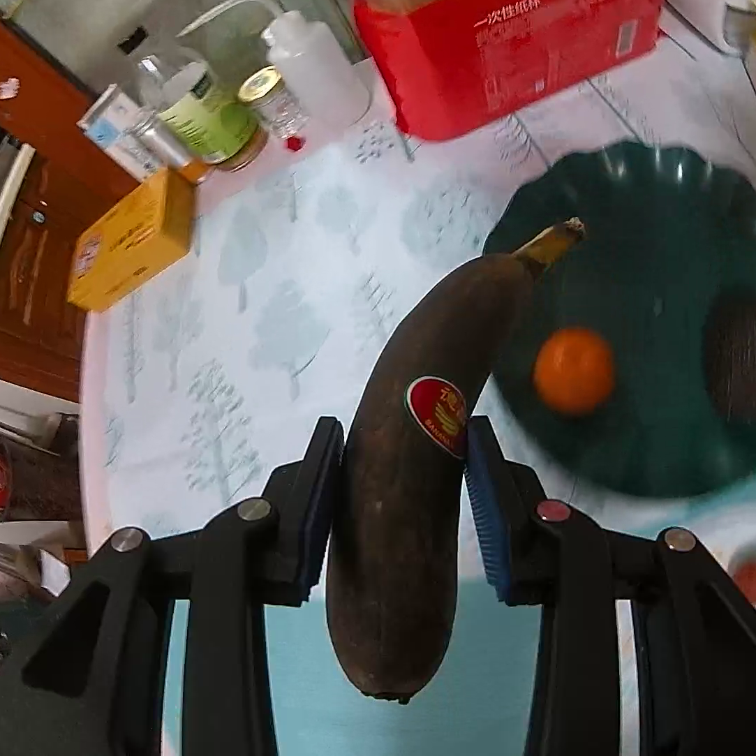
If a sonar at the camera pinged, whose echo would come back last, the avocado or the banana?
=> the avocado
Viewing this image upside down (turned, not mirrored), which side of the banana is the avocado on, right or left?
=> left
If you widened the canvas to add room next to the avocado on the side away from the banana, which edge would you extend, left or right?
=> right
